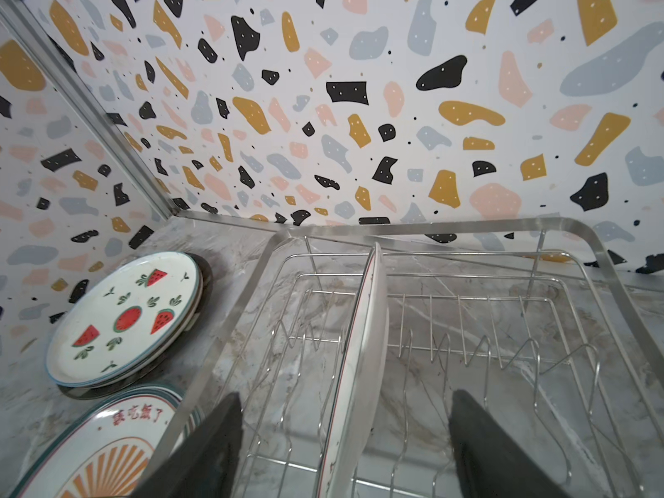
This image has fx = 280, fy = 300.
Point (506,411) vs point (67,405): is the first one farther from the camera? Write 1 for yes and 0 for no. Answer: 0
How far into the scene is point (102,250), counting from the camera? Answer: 24.2 inches.
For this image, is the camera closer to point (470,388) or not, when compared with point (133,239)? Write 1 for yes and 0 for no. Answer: 1
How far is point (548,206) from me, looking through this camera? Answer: 12.4 inches.
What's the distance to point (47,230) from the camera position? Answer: 21.3 inches.
